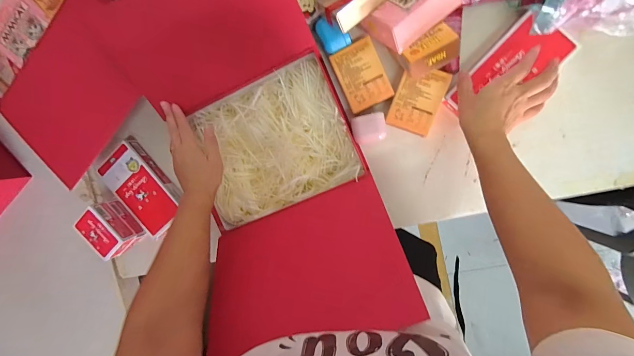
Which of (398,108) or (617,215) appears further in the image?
(617,215)

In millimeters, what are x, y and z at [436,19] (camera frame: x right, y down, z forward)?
(164, -218, 400)

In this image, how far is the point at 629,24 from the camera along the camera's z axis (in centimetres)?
40.0

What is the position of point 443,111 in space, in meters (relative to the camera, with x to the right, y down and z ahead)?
(0.209, -0.110, 0.479)

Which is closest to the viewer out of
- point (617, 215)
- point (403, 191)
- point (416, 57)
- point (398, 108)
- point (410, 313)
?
point (410, 313)

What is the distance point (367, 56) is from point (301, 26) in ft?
0.370

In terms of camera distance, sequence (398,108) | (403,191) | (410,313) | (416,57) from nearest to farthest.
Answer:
(410,313) < (416,57) < (398,108) < (403,191)

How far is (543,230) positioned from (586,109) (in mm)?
292

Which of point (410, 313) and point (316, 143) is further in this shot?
point (316, 143)

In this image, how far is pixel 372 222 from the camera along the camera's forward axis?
38.3 centimetres

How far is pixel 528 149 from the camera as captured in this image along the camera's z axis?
0.465m

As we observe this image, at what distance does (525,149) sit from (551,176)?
5.8cm

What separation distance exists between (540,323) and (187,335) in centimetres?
34.5

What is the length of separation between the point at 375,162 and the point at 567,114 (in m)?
0.305

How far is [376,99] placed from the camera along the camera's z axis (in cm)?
46.5

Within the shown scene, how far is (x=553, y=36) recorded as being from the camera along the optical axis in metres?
0.409

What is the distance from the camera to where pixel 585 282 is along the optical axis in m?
0.263

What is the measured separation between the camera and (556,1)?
367 mm

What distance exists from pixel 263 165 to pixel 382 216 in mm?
226

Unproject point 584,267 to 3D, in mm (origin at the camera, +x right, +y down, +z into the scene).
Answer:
(249, 84, 271)

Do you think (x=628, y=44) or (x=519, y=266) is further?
(x=628, y=44)

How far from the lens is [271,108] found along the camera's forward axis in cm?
47.4

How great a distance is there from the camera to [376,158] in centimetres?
49.7
